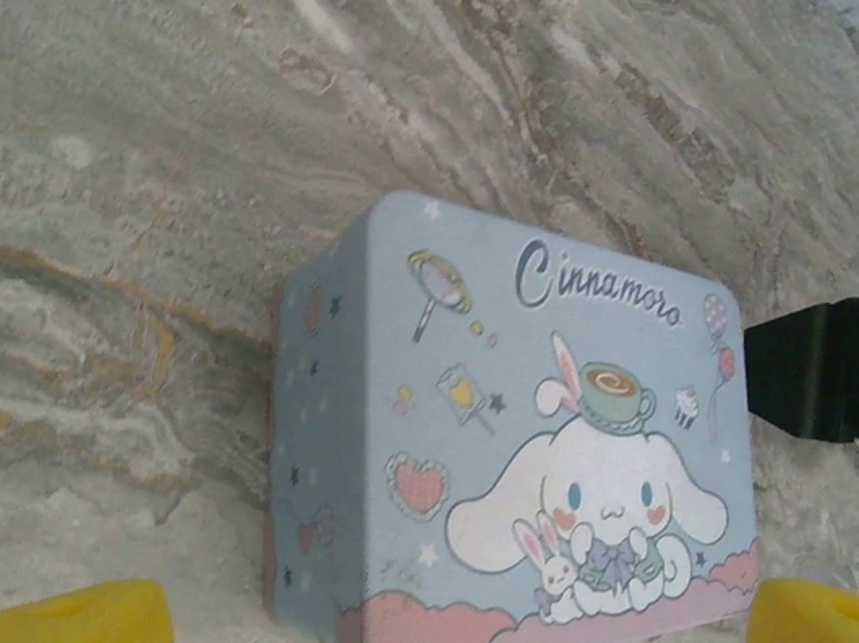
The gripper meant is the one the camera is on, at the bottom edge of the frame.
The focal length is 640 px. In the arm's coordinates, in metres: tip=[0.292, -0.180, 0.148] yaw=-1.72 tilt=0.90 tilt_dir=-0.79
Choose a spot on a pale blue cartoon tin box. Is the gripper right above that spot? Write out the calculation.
Pale blue cartoon tin box: at (522, 457)
Spot straight below the gripper: (201, 566)
Error right in the image ≈ 0.066 m
Error up in the image ≈ 0.032 m
Image right, in the arm's axes = (cos(yaw), sin(yaw)) = (cos(-1.72), sin(-1.72)) = (-0.149, -0.989)
Image up, in the arm's axes = (-sin(yaw), cos(yaw)) = (0.989, -0.149)
Move = error right * image right + error up * image up = 0.066 * (-0.149, -0.989) + 0.032 * (0.989, -0.149) = (0.022, -0.070) m
Target = tip + move = (0.292, -0.180) + (0.022, -0.070) = (0.314, -0.250) m
Length of the move = sqrt(0.022^2 + (-0.070)^2) = 0.073 m
Lined up (within 0.02 m)? 0.073 >= 0.02, so no
